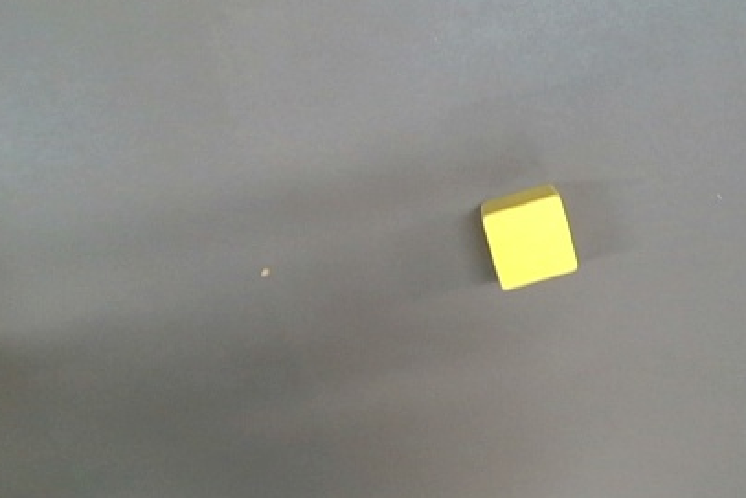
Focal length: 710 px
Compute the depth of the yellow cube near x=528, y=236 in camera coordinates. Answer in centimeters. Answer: Estimated at 45.6 centimeters.
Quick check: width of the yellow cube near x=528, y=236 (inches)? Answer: It measures about 2.1 inches.
